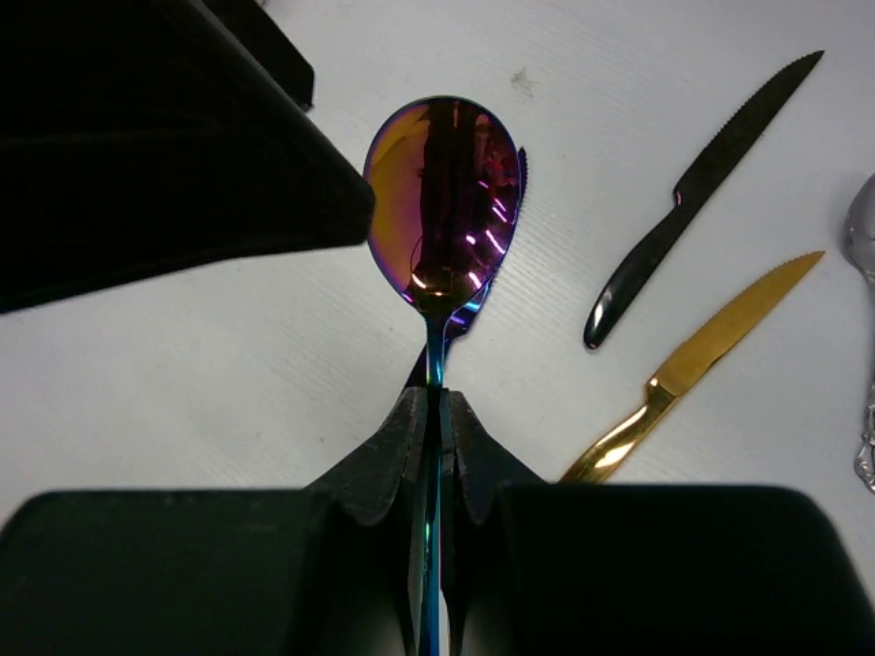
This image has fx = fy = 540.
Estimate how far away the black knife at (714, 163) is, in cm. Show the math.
True span ≈ 19.7 cm
Edge pixels: (583, 335), (793, 62)
Span in pixels = √((793 − 583)² + (335 − 62)²) = 344 px
Depth = focal length × true span / span in pixels = 540 × 19.7 / 344 = 30.9 cm
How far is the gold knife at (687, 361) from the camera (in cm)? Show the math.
True span ≈ 1.9 cm
Edge pixels: (676, 350), (702, 375)
Span in pixels = √((702 − 676)² + (375 − 350)²) = 36 px
Depth = focal length × true span / span in pixels = 540 × 1.9 / 36 = 28.5 cm
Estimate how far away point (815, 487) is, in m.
0.264
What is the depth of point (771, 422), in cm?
27.2
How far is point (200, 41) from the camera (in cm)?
7.1
